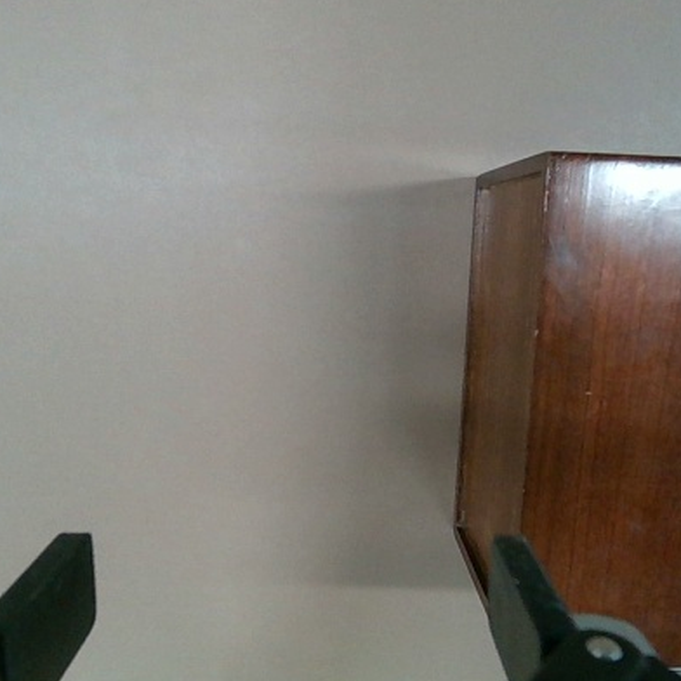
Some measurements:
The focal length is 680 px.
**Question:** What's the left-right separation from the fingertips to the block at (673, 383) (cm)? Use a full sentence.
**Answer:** The left-right offset of the block at (673, 383) with respect to the end effector is 22.9 centimeters to the right.

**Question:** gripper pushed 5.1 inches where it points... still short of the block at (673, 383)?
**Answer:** yes

